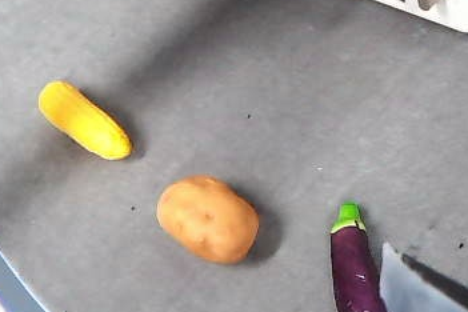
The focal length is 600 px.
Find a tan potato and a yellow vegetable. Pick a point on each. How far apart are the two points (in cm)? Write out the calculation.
Tan potato: at (202, 211), depth ≈ 47.1 cm
Yellow vegetable: at (62, 103), depth ≈ 61.4 cm
Difference across the image ≈ 16.9 cm
Depth difference = 61.4 - 47.1 = 14.3 cm
Straight-line distance = √(difference across the image² + depth difference²) = √(16.9² + 14.3²) = 22.1 cm
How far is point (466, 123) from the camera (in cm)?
49.1
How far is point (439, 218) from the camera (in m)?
0.46
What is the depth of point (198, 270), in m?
0.51
